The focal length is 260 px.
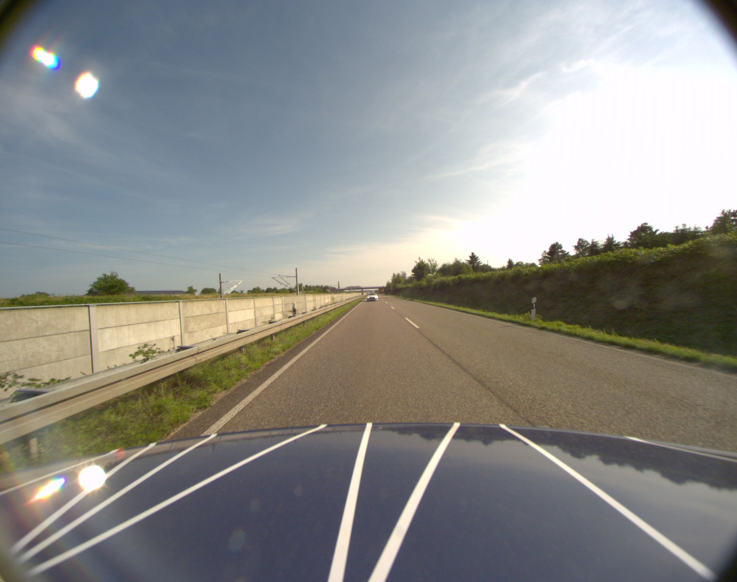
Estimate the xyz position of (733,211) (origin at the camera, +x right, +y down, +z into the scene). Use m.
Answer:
(63.34, -14.32, 45.10)

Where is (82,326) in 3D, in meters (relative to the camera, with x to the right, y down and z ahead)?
(-11.74, 1.35, 10.57)

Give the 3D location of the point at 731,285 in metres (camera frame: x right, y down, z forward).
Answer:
(10.99, -0.26, 7.87)

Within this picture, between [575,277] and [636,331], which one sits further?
[575,277]

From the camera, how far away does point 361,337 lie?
9733mm

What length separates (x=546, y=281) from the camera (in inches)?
671

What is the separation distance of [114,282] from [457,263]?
81340 mm

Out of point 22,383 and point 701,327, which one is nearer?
point 701,327

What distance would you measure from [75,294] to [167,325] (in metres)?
33.1

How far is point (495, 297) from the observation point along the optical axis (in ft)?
69.0

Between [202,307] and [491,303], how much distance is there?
21.4 metres

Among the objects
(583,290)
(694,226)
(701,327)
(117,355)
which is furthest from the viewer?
(694,226)

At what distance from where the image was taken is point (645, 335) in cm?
841

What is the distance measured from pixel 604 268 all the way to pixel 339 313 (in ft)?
50.7

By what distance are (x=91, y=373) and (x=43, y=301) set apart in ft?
99.4

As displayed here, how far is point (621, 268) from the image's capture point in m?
12.7

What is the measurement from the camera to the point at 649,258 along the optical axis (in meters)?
11.3

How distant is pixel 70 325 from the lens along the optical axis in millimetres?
10164

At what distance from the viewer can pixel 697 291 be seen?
27.5ft

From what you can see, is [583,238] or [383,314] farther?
[583,238]

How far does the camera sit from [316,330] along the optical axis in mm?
10883

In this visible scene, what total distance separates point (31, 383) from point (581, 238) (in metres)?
100

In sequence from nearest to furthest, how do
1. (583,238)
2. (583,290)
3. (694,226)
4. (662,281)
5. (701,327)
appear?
1. (701,327)
2. (662,281)
3. (583,290)
4. (694,226)
5. (583,238)
